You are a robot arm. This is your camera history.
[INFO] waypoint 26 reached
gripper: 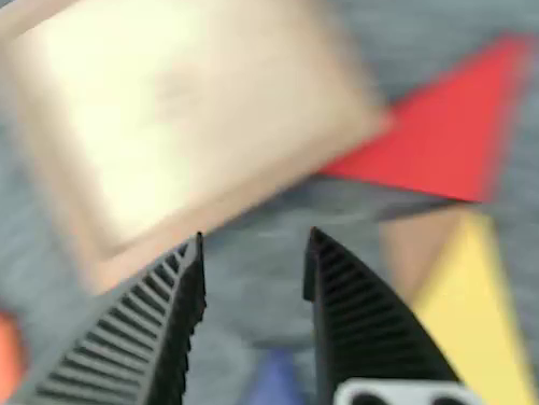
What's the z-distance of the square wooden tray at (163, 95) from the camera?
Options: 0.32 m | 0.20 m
0.20 m

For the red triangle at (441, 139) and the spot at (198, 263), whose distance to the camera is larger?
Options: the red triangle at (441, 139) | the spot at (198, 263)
the red triangle at (441, 139)

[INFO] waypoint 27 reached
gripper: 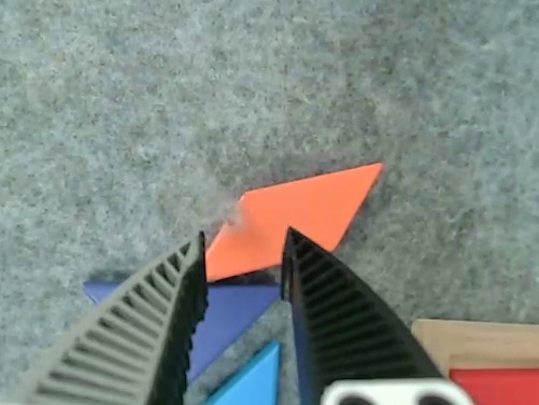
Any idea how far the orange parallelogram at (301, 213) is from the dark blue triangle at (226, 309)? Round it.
0.04 m

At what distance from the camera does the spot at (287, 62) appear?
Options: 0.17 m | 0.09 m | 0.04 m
0.17 m

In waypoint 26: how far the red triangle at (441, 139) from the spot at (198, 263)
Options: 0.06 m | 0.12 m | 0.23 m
0.12 m

